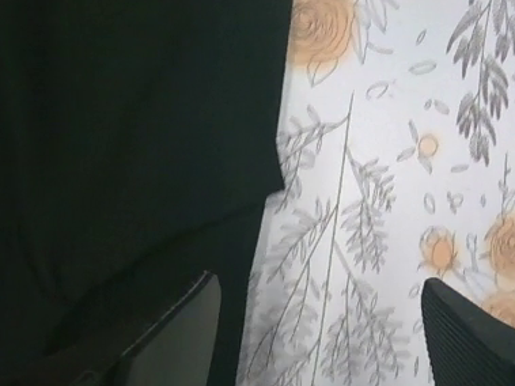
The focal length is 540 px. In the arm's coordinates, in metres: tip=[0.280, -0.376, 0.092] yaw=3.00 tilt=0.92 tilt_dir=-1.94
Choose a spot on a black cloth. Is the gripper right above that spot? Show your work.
Black cloth: at (91, 40)
Going straight down, the gripper lands at: (268, 269)
Offset right in the picture ≈ -0.065 m
Offset up in the picture ≈ 0.083 m
Picture right, in the arm's axes = (cos(yaw), sin(yaw)) = (cos(3.00), sin(3.00)) = (-0.990, 0.141)
Picture up, in the arm's axes = (-sin(yaw), cos(yaw)) = (-0.141, -0.990)
Move = offset right · picture right + offset up · picture up = -0.065 · (-0.990, 0.141) + 0.083 · (-0.141, -0.990) = (0.053, -0.091) m
New position = tip + move = (0.280, -0.376) + (0.053, -0.091) = (0.333, -0.467) m
Distance to move = √(0.053² + (-0.091)²) = 0.105 m
Lined up (within 0.02 m)? 0.105 ≥ 0.02, so no
